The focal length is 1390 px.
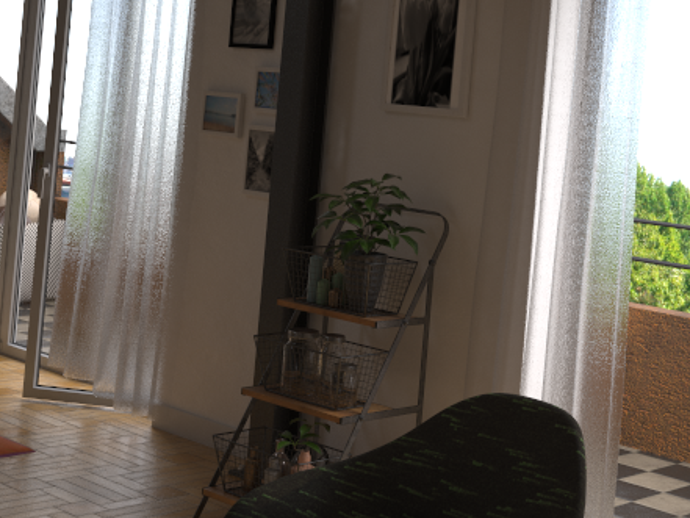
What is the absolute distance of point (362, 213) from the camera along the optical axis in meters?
4.94

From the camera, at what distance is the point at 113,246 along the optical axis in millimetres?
6162

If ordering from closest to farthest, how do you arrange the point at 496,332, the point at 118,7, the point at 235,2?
1. the point at 496,332
2. the point at 235,2
3. the point at 118,7

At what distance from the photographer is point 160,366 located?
5984 millimetres

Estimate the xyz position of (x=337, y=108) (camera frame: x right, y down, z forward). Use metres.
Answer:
(-0.03, -0.57, 5.29)

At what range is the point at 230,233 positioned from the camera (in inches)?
227

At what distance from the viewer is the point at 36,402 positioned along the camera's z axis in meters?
6.43

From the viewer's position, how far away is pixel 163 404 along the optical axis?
601 cm

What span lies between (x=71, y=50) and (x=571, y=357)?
2.95 meters

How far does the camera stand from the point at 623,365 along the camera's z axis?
433 centimetres

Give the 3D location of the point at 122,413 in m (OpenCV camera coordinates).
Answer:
(-0.96, 0.66, 6.32)

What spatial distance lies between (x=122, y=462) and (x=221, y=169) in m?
1.20

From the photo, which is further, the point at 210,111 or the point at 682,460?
the point at 210,111

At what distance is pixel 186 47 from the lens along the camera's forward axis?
5873 mm

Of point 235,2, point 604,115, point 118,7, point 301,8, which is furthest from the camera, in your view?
point 118,7

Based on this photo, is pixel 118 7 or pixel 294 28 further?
pixel 118 7

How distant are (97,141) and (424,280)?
2083 mm

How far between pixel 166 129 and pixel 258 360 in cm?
145

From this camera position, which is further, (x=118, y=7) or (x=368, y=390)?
(x=118, y=7)

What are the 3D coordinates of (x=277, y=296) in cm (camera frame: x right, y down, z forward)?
(-25, 13, 529)

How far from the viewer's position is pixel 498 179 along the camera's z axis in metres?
4.66

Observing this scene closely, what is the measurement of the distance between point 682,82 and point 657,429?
1.14 meters

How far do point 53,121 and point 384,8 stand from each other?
1896mm
